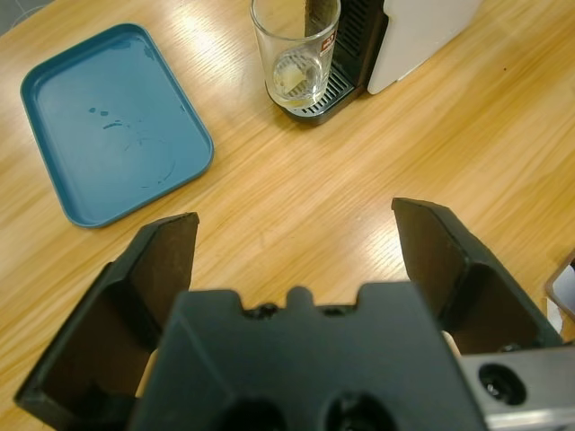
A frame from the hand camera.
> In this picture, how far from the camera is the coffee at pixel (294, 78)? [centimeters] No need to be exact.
It's about 24 centimeters away.
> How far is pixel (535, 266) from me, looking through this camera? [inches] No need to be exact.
About 11 inches.
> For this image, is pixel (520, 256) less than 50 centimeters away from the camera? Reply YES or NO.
YES.
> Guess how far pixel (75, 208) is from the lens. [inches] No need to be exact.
Its depth is about 11 inches.
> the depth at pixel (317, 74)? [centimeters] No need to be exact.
25 centimeters, roughly.
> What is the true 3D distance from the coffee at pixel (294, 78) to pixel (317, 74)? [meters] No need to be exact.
About 0.02 meters, straight-line.
